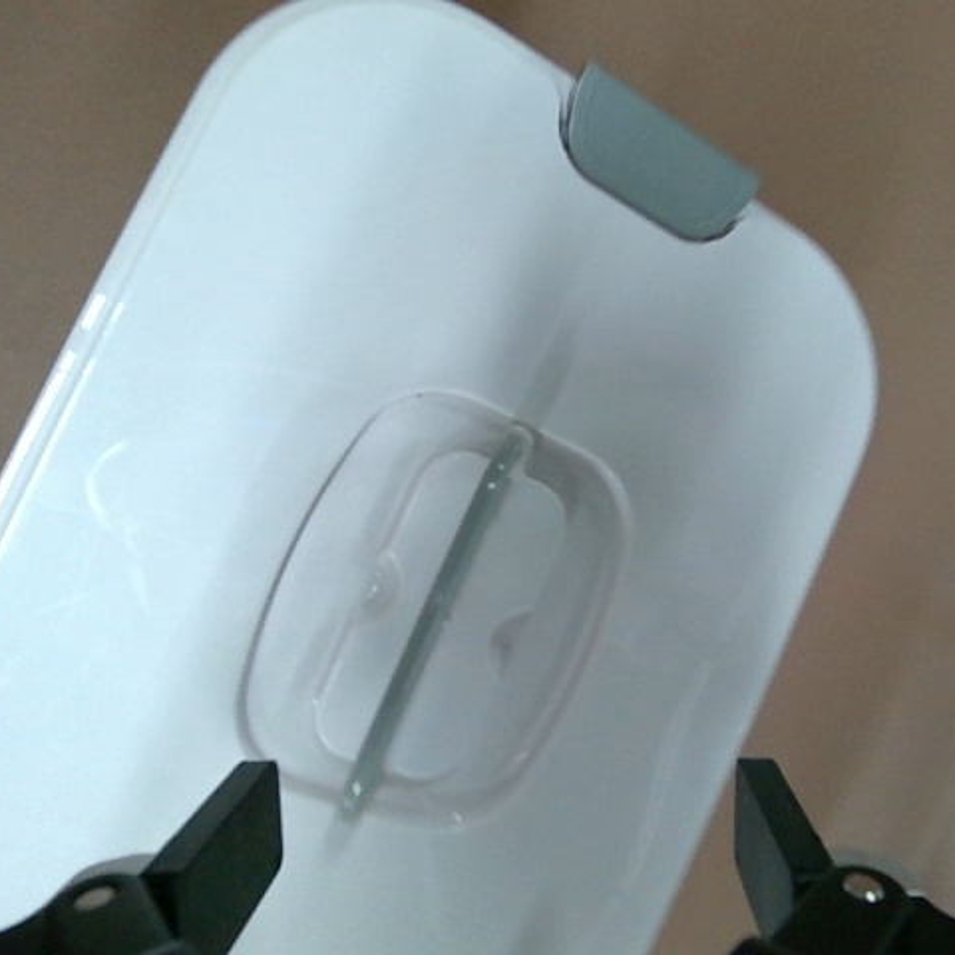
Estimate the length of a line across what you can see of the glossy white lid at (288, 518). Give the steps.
Physical size ~ 25.2 cm
Opposite edges: (34, 405), (751, 724)
Apparent size = sqrt((751 - 34)**2 + (724 - 405)**2) = 785 px
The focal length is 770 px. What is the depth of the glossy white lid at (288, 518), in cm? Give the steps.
Depth = focal length * physical size / apparent size = 770 * 25.2 / 785 = 24.7 cm
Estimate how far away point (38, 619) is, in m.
0.206
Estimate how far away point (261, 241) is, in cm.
20.8
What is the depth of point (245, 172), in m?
0.202
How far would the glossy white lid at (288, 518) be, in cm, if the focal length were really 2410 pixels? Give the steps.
Depth = focal length * physical size / apparent size = 2410 * 25.2 / 785 = 77.4 cm
